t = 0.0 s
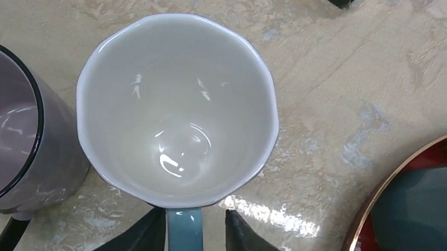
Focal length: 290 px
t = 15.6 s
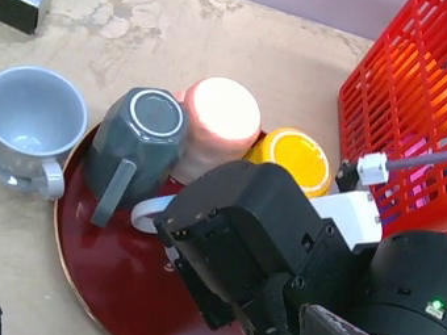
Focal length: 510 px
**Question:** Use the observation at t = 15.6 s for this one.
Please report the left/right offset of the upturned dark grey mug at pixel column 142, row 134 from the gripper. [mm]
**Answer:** Maybe 18 mm to the left.

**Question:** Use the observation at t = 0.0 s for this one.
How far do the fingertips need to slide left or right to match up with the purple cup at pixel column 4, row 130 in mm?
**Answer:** Best guess: 148 mm to the left.

